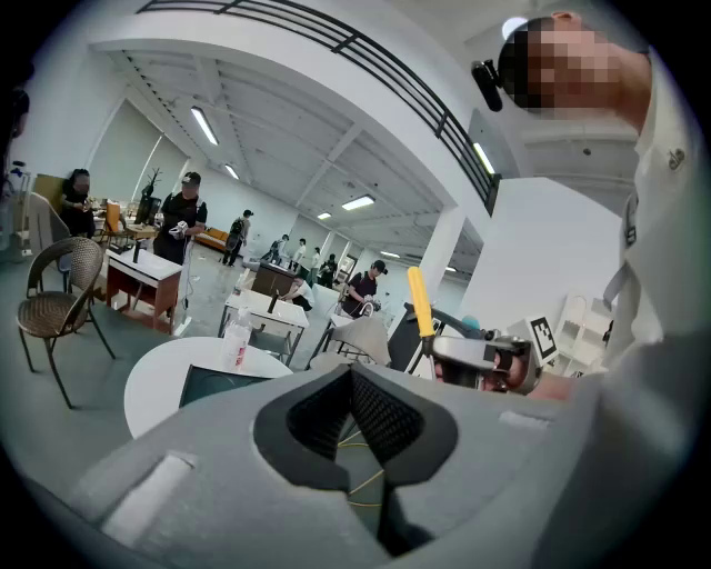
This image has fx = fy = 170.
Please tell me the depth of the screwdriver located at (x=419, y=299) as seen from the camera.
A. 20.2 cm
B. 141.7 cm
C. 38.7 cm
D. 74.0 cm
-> A
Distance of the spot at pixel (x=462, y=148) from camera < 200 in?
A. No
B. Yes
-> B
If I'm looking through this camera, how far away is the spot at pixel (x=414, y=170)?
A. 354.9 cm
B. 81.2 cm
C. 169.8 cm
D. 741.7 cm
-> C
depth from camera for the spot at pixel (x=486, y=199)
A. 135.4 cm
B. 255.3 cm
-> B
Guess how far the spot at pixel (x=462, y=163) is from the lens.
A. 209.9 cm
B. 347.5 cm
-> A
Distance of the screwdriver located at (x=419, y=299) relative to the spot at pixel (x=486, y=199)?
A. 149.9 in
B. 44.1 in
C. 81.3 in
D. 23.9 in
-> A
